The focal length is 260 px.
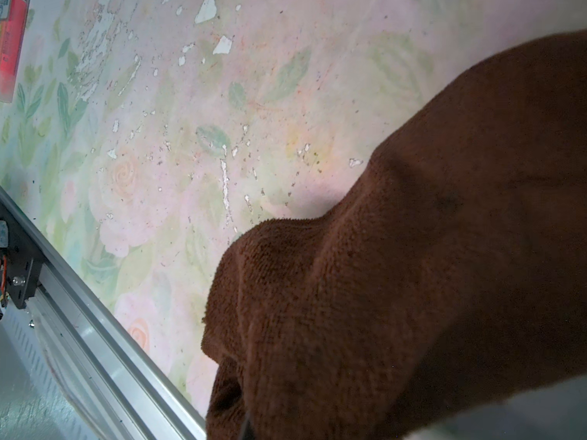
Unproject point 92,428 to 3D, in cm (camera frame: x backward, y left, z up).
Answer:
(-22.6, 18.7, -18.1)

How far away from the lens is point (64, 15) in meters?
0.298

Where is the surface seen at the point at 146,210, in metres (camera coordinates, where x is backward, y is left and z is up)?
(-0.211, 0.125, 0.007)

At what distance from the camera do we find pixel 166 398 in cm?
19.1

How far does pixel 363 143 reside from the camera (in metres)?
0.142

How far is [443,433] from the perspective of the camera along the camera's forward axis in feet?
0.391

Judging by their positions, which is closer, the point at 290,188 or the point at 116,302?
the point at 290,188

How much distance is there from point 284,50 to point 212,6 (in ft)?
0.265

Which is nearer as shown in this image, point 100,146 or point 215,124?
point 215,124

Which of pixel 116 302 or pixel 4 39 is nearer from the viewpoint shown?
pixel 116 302

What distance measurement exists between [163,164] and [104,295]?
0.435 feet

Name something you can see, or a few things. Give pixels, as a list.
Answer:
- brown cloth (423, 246)

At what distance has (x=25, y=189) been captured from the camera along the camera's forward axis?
316 mm

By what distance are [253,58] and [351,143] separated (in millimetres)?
91

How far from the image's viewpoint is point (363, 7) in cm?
14.7

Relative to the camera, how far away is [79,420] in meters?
0.235

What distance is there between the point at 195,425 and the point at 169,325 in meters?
0.068

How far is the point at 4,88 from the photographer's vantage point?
34.7 centimetres
